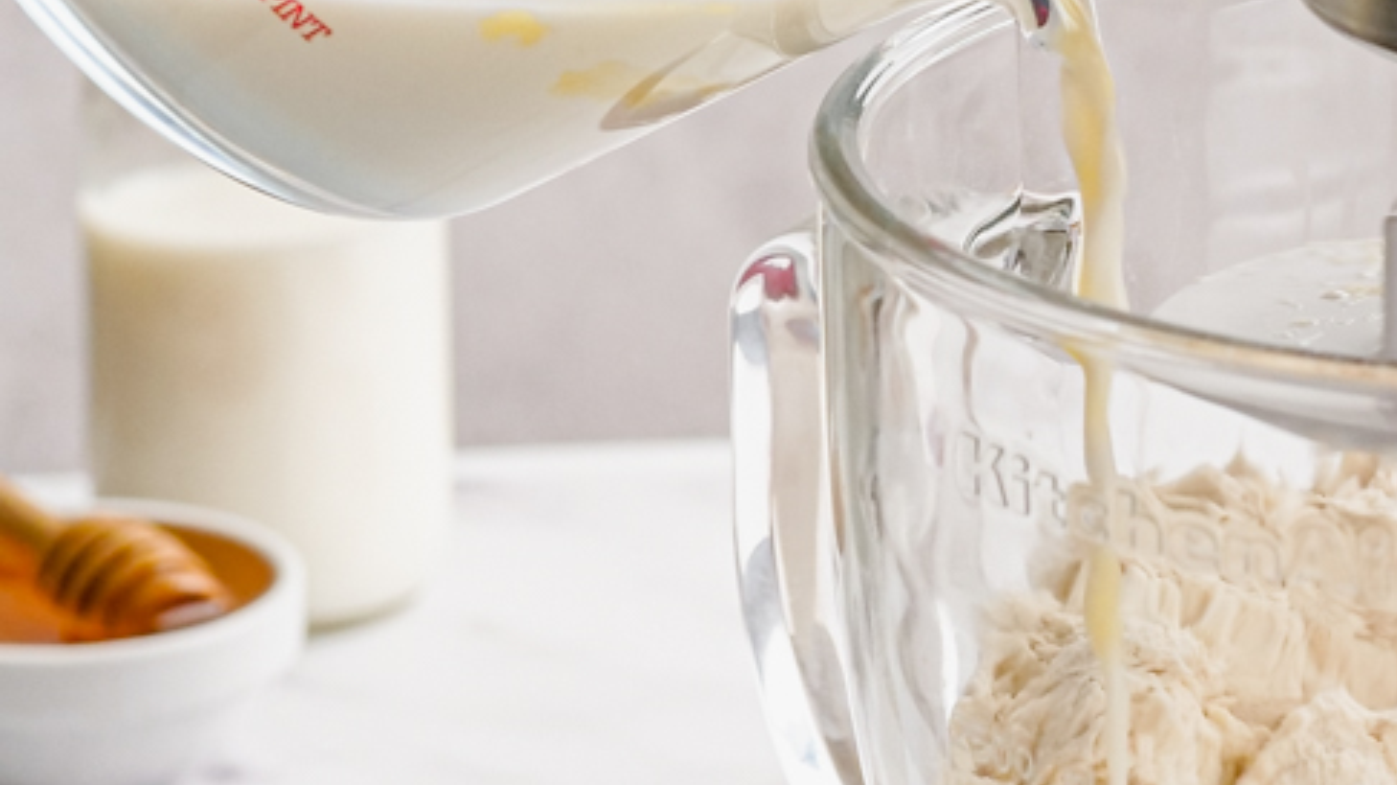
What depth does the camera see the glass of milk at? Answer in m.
1.32 metres.
